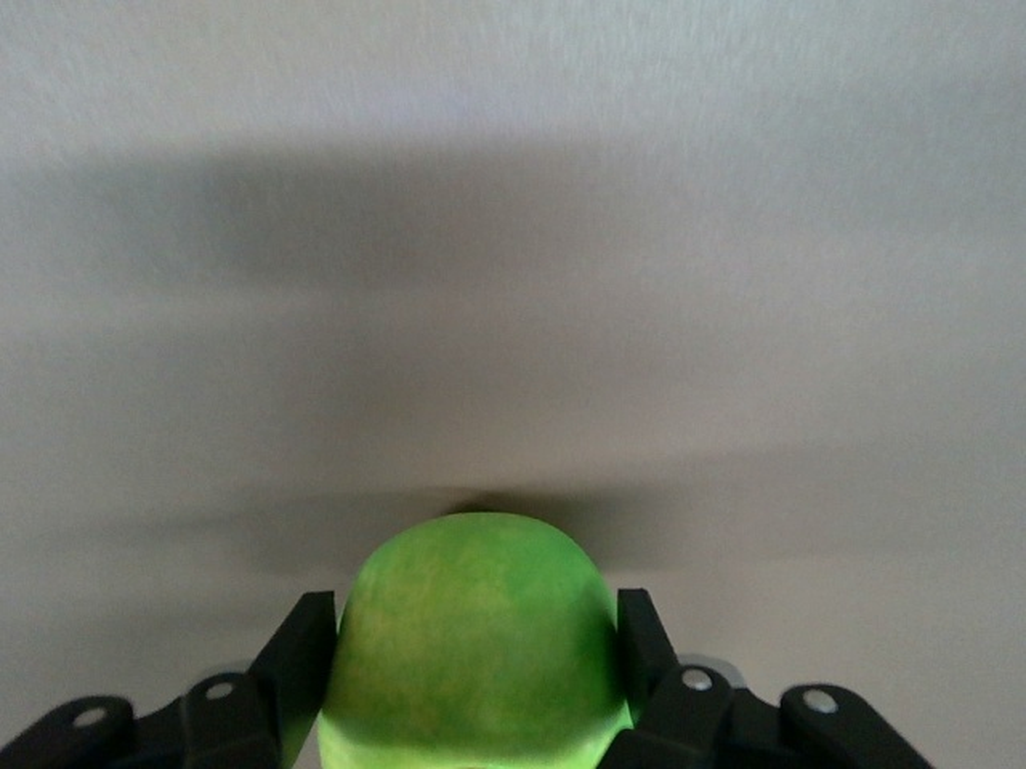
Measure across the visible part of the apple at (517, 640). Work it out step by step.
Real size ≈ 6.1 cm
Endpoints: (339, 640), (614, 640)
Size in the image = 614 - 339 = 275 px
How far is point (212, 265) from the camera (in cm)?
15.1
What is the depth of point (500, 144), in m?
0.139
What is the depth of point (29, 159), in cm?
14.1
